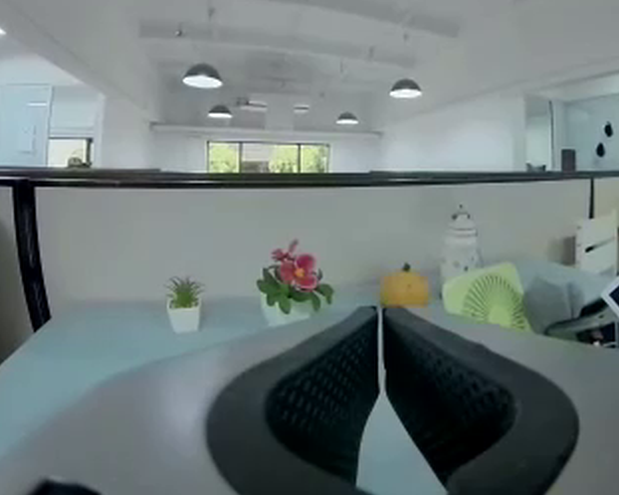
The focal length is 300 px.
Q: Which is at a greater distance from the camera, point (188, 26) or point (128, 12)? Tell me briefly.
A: Measured from the camera, the farther of point (188, 26) and point (128, 12) is point (188, 26).
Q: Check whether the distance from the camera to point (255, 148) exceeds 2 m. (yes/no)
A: yes
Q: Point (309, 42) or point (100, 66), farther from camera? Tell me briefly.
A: Between point (309, 42) and point (100, 66), the greater distance from the camera belongs to point (309, 42).
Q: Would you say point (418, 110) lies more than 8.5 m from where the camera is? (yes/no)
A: no
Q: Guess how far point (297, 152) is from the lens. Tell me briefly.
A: Point (297, 152) is at a depth of 5.91 m.
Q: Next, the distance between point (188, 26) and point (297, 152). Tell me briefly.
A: The real-world distance between point (188, 26) and point (297, 152) is approximately 3.09 m.
